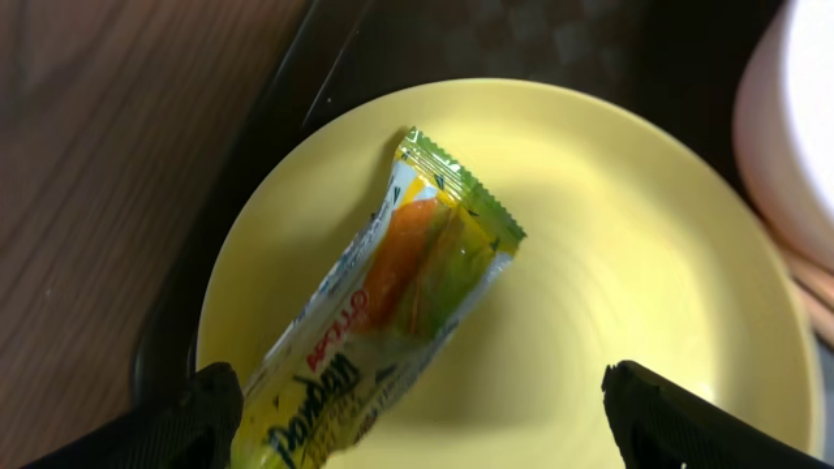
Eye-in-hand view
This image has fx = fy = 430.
Prompt: The snack wrapper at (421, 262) or the yellow plate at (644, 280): which one is nearer the fingertips?
Response: The snack wrapper.

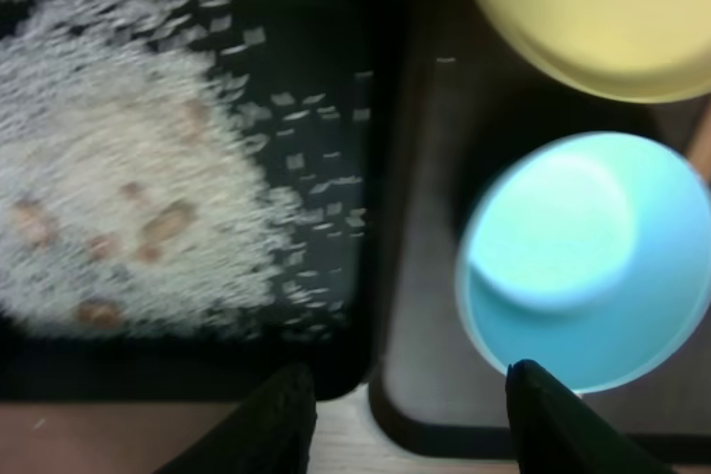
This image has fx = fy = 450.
Prompt: The light blue bowl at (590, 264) or the yellow plate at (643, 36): which one is nearer the fingertips?
Response: The light blue bowl.

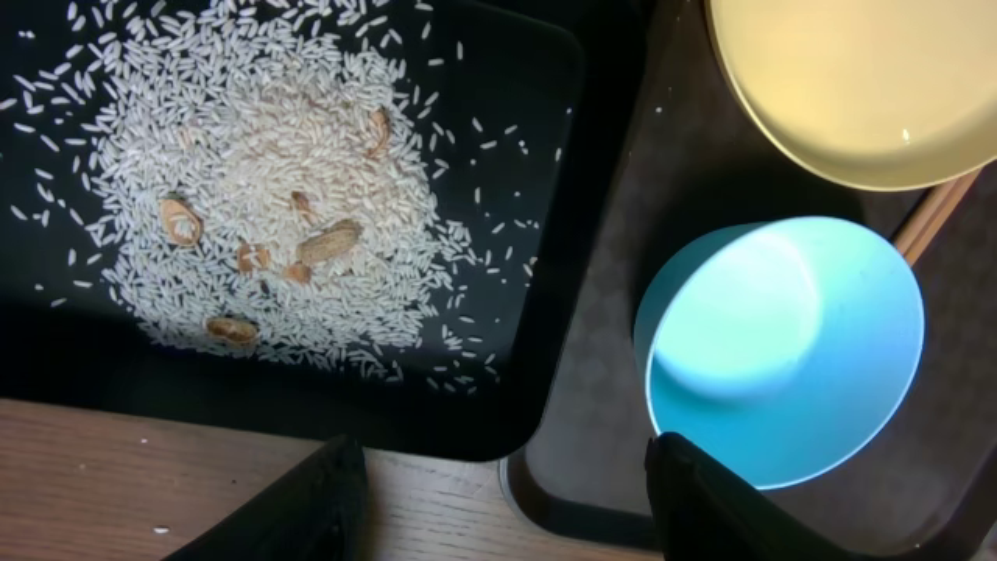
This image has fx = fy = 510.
Prompt: The light blue bowl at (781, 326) or the black tray at (555, 49): which one is nearer the fingertips?
Response: The black tray.

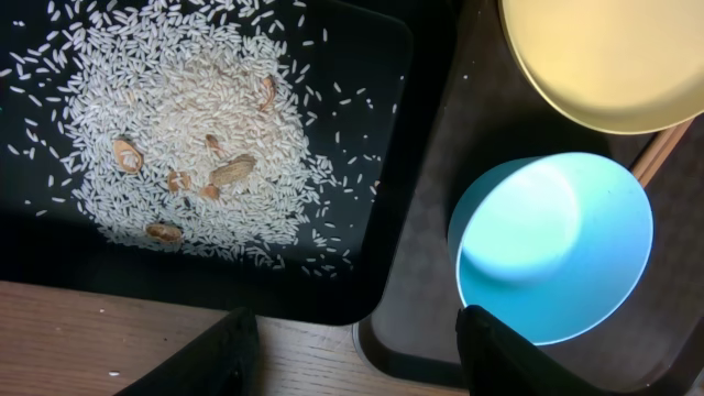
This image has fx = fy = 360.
Prompt: The light blue bowl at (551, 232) or the black tray at (392, 36): which one is nearer the fingertips?
Response: The black tray.

